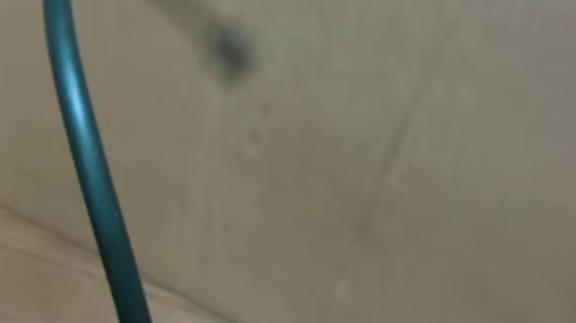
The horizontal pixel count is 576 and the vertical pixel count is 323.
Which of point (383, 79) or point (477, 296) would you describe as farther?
point (477, 296)

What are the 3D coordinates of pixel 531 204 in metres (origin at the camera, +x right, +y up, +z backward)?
(0.153, -0.027, -0.444)

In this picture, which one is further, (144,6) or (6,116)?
(6,116)

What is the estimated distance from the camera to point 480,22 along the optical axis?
378 millimetres

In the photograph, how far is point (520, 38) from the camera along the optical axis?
0.377 m

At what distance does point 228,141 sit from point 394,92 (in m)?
0.143

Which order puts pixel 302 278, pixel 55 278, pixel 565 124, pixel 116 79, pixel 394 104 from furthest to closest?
pixel 55 278
pixel 302 278
pixel 116 79
pixel 394 104
pixel 565 124

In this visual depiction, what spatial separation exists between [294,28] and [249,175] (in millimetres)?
143

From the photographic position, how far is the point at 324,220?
520 mm

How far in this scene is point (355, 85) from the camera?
0.433 metres

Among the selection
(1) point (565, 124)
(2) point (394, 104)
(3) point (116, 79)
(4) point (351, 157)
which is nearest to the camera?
(1) point (565, 124)

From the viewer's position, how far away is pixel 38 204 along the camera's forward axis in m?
0.661

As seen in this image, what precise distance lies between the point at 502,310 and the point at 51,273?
1.376 ft

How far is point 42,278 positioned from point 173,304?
0.455 ft

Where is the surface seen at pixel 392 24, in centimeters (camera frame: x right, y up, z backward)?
(6.1, 8.3, -39.7)

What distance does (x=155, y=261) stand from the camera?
0.639 meters

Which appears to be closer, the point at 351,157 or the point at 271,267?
the point at 351,157

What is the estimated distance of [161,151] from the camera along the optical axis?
0.541 metres

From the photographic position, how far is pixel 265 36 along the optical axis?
0.433 metres

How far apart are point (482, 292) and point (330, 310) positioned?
0.135 meters

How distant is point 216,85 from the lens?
0.476 m

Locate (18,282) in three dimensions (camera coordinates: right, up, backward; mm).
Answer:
(-275, -126, -621)

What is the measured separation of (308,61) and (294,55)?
10 millimetres
